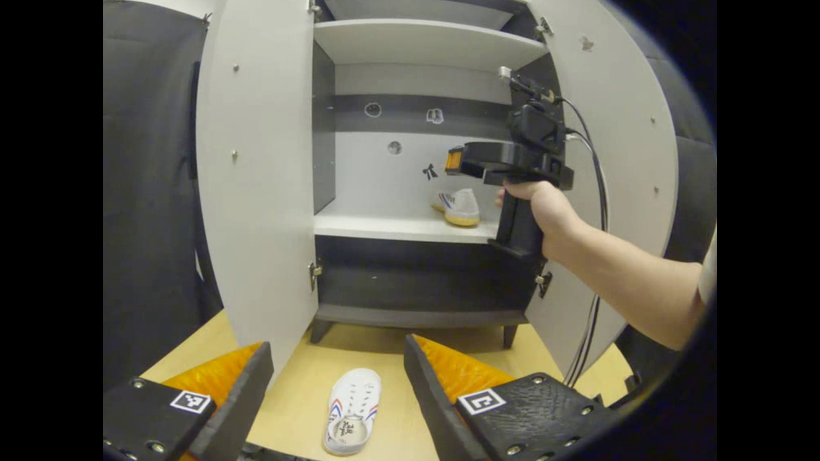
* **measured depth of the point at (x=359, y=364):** 49.6cm
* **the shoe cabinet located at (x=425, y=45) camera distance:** 44.8cm
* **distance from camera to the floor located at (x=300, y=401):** 35.9cm
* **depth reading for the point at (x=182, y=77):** 49.8cm
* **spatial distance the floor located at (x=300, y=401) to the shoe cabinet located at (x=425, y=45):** 89.1cm
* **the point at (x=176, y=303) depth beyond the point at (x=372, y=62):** 11.4cm
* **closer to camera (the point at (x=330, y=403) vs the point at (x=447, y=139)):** the point at (x=330, y=403)
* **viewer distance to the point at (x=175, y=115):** 53.4cm
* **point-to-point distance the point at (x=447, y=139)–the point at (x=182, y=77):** 99.3cm
